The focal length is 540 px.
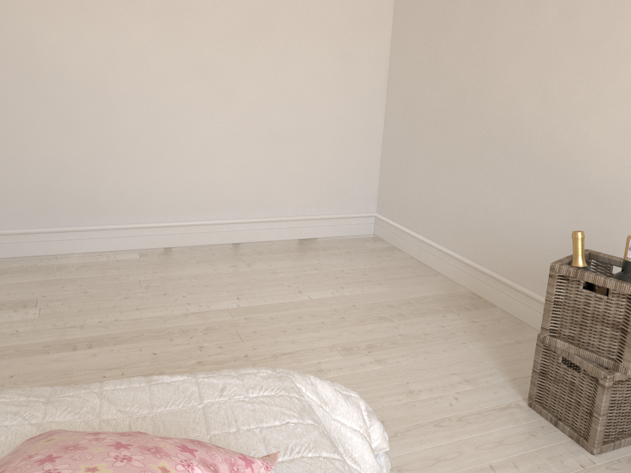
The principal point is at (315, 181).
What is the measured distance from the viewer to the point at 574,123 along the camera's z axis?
7.51ft

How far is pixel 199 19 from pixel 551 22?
187 centimetres

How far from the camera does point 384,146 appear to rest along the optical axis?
12.2 ft

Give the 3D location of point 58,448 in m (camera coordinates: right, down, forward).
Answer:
(-0.28, 0.29, 0.59)

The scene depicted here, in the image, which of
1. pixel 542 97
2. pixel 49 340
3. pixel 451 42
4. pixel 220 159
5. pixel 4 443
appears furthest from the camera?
pixel 220 159

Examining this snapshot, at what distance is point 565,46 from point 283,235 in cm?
202

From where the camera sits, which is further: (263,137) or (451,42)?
(263,137)

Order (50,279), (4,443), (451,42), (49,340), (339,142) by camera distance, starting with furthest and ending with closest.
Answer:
(339,142)
(451,42)
(50,279)
(49,340)
(4,443)

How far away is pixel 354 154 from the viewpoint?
3687 mm

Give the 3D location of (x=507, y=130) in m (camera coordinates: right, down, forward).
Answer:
(0.94, -0.25, 2.65)

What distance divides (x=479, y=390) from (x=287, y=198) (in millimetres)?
1890

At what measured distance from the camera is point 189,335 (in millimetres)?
2227

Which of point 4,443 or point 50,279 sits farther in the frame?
point 50,279

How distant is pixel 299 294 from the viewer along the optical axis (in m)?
2.71

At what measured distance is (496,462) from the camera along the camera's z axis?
1583 mm

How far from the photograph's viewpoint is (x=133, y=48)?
3014 mm

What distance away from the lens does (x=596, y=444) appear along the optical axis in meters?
1.63

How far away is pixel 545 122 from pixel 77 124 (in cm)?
240

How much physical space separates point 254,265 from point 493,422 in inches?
64.6

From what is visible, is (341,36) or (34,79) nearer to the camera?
(34,79)

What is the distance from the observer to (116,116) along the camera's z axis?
3051 mm

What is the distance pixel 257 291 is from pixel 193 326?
484 millimetres

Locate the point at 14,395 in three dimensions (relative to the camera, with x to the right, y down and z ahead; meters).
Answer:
(-0.51, 0.36, 0.92)
